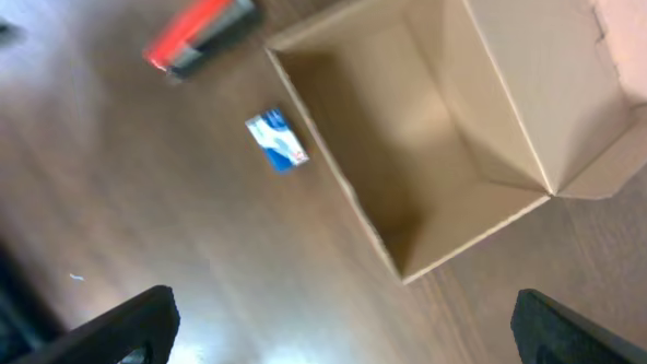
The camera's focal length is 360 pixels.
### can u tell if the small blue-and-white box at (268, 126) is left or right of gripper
Left.

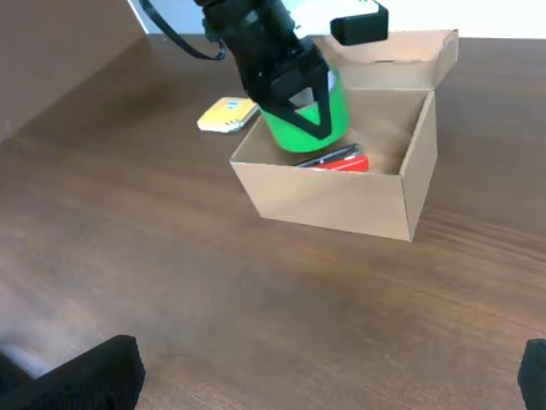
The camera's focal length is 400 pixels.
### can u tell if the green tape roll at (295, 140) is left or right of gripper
Left.

